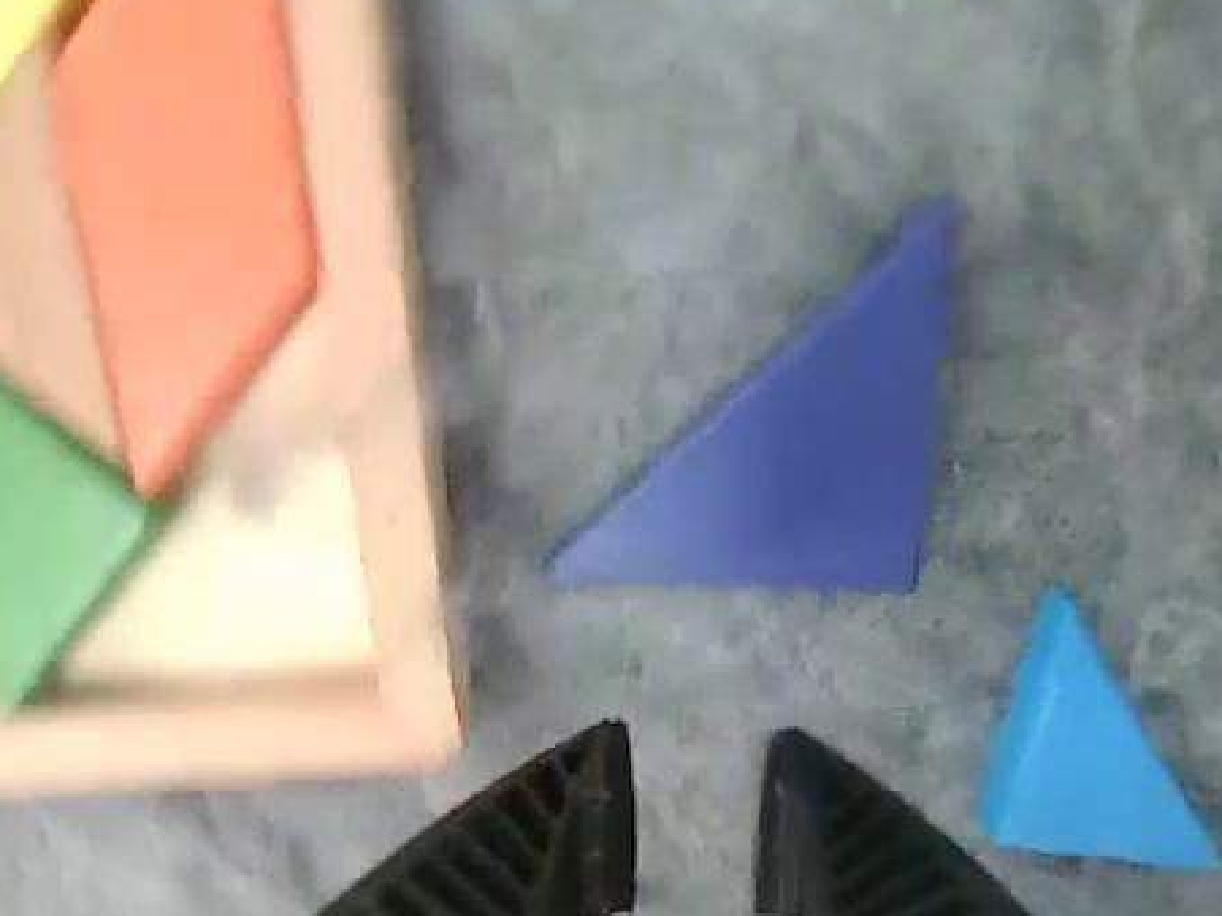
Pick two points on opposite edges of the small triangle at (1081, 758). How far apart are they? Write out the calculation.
Physical size ≈ 2.4 cm
Edge pixels: (981, 816), (1138, 726)
Apparent size = √((1138 − 981)² + (816 − 726)²) = 181 px
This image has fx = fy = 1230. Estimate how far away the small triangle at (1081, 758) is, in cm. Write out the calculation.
Distance from the camera = focal length × physical size / apparent size = 1230 × 2.4 / 181 = 16.3 cm
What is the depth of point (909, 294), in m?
0.15
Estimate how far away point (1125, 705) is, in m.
0.16
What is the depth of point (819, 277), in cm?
15.3
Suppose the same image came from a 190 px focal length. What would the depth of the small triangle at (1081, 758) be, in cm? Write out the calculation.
Distance from the camera = focal length × physical size / apparent size = 190 × 2.4 / 181 = 2.5 cm
